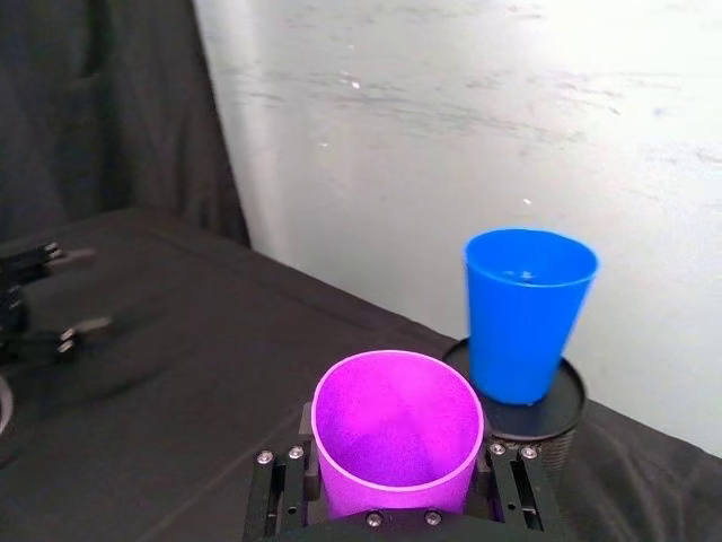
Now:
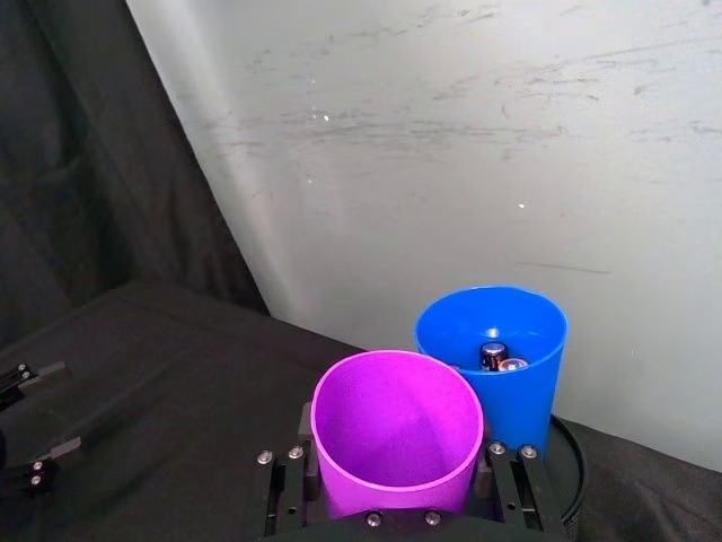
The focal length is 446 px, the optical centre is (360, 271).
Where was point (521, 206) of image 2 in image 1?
[528, 201]
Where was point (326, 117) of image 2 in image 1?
[356, 85]
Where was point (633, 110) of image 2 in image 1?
[649, 129]
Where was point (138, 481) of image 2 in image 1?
[140, 381]
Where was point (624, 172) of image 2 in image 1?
[628, 185]
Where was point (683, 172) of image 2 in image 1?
[680, 193]
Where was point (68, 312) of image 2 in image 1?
[62, 224]
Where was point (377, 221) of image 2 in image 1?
[384, 195]
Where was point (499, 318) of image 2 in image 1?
[538, 259]
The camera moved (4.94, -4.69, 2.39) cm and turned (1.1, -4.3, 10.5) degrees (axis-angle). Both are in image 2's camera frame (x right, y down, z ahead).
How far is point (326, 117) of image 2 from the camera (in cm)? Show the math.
Match in image 1: (356, 85)
Lens distortion: small
Without the rotation = (356, 85) rotated by (-1.1, 4.3, -10.5) degrees = (356, 96)
Parallax in x = 356 − 326 = 30 px
Pixels from centre = 356 − 360 = -4 px
Depth = (focal length × move right − pixels from centre × move ahead) ÷ parallax = (446 × 4.94 − (-4) × 2.39) ÷ 30 = (2203.24 − (-9.56)) ÷ 30 = 2212.8 ÷ 30 = 73.8 cm
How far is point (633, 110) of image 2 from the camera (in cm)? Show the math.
Match in image 1: (649, 129)
Lens distortion: small
Without the rotation = (649, 129) rotated by (-1.1, 4.3, -10.5) degrees = (664, 76)
Parallax in y = 76 − 110 = -34 px
Pixels from centre = 76 − 271 = -195 px
Depth = (focal length × move down − pixels from centre × move ahead) ÷ parallax = (446 × (-4.69) − (-195) × 2.39) ÷ (-34) = (-2091.74 − (-466.05)) ÷ (-34) = -1625.69 ÷ (-34) = 47.8 cm
